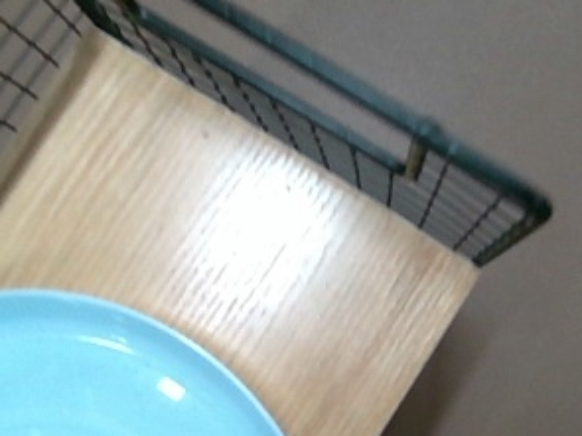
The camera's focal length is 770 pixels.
Question: Pick the nearer of point <281, 93> and point <125, 70>.
Answer: point <281, 93>

Question: How much distance separates the camera from point <194, 97>? Report lengths in millimetres. Just the number.
Answer: 254

Question: From the camera's viewpoint, is point <16, 310> closer in than point <525, 137>? Return a boolean.
Answer: True

Question: Distance of point <93, 431> from the lens? Report lengths in millimetres. Just the number.
Answer: 238

